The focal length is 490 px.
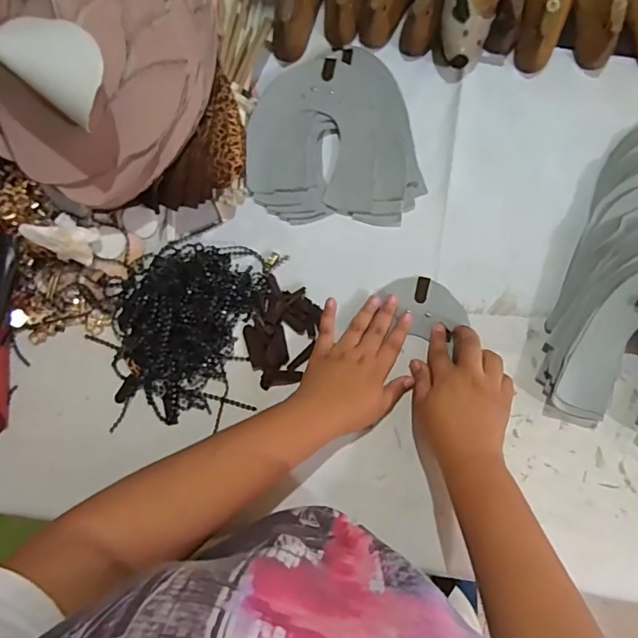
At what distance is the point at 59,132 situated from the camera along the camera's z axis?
1.419ft

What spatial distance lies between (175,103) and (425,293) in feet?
0.982

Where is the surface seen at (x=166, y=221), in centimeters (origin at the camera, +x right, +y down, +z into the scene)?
(-16.3, -10.3, 52.0)

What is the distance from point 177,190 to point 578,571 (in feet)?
1.718

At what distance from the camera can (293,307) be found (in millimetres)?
492

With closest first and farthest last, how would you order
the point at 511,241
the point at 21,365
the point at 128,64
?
the point at 128,64 < the point at 21,365 < the point at 511,241

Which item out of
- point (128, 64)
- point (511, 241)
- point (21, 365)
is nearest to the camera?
point (128, 64)

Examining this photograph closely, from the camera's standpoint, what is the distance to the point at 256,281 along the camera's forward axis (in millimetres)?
502

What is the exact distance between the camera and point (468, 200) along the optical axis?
1.763ft

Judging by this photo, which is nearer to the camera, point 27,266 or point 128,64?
point 128,64

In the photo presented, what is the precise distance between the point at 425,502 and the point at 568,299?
0.248m

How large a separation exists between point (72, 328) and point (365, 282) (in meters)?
0.304

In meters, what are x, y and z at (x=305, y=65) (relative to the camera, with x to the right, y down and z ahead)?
(-0.016, -0.281, 0.559)

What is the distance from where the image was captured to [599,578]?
17.53 inches

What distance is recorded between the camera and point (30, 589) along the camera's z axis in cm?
22.8

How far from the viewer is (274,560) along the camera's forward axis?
0.830 ft

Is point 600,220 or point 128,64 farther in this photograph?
point 600,220

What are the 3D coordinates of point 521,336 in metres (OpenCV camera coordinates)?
(0.207, 0.019, 0.504)

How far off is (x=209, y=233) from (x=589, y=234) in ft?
1.296

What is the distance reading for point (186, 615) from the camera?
18.5 cm

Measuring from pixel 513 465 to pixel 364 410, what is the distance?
0.532 ft

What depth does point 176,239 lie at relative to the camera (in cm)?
51.9
